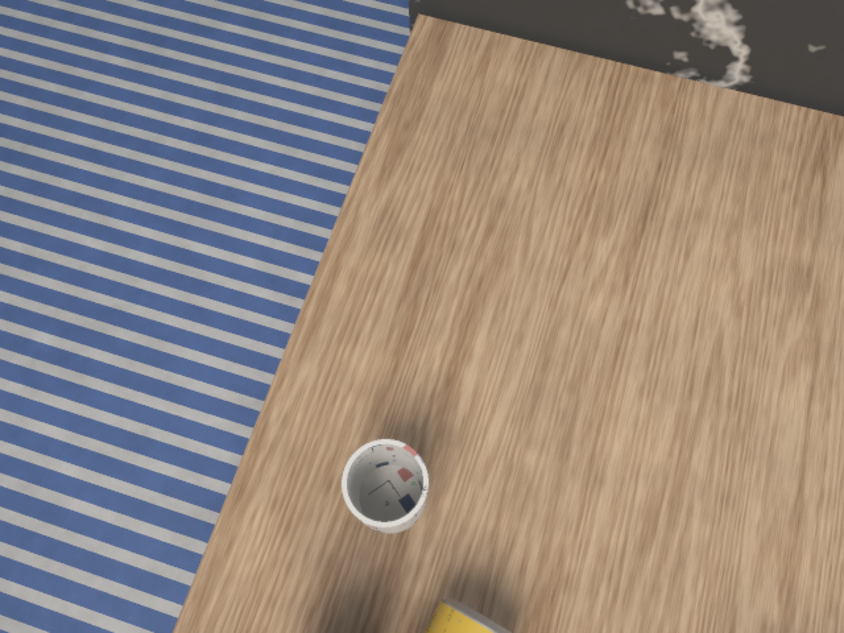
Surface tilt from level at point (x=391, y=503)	0°
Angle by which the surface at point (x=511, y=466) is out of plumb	90°
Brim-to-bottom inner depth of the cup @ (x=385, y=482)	6.3 cm
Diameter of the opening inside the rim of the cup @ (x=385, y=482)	4.4 cm
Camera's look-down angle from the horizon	69°
